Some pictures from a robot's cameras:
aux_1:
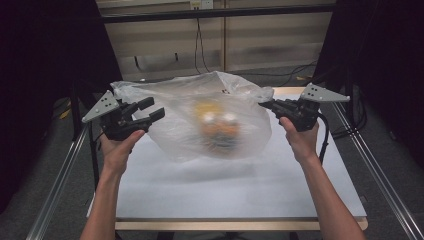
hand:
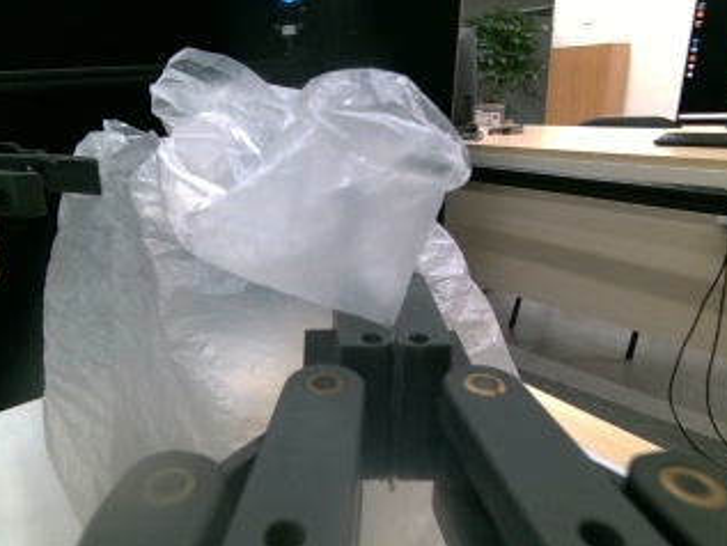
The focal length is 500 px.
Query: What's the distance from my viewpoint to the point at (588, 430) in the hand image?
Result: 0.48 metres
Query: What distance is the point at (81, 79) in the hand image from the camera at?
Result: 1.07 metres
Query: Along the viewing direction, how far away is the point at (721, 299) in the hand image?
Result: 1.34 metres
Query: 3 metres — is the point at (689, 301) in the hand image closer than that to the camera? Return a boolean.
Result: True
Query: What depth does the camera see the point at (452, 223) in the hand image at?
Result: 1.92 metres
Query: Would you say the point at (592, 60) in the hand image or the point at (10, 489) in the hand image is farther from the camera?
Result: The point at (592, 60) in the hand image
